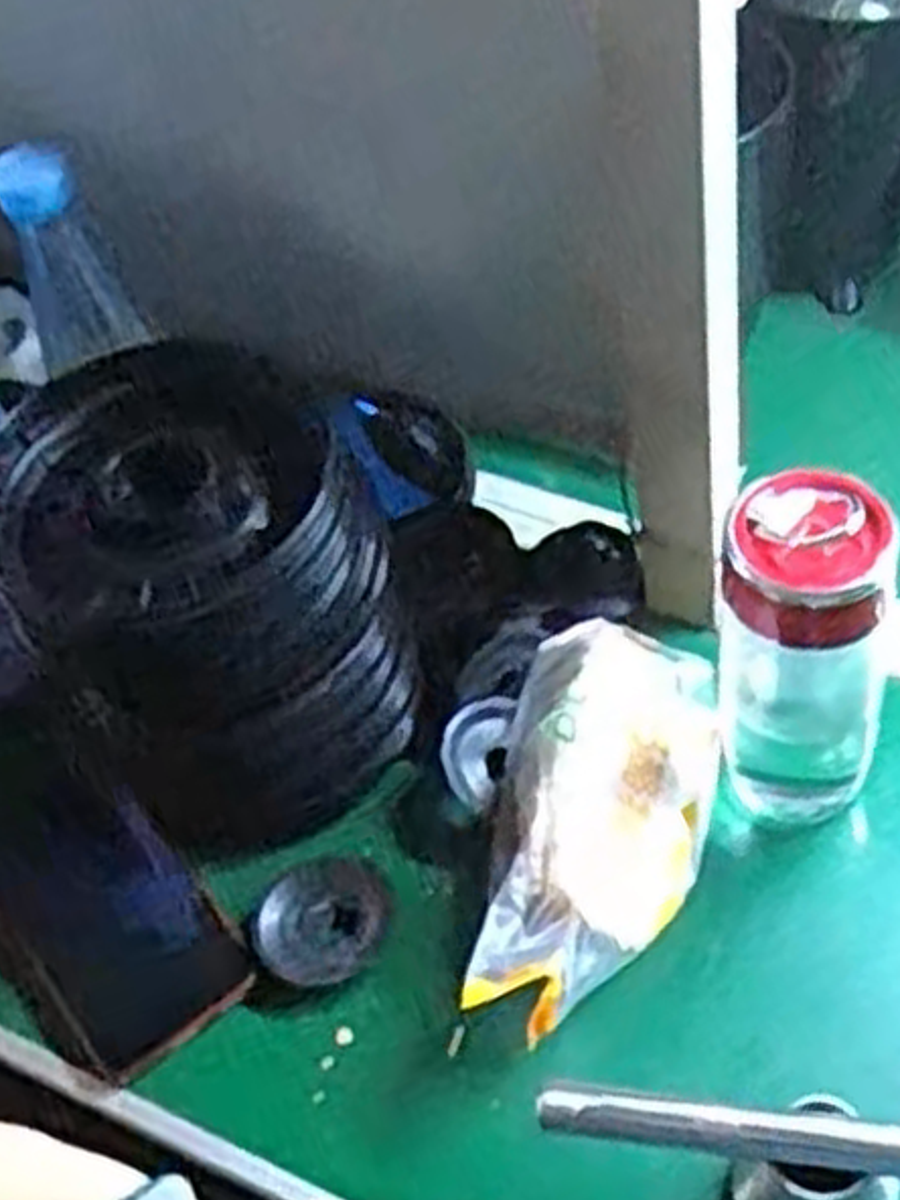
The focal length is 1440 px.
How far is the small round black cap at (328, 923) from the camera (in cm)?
62.5
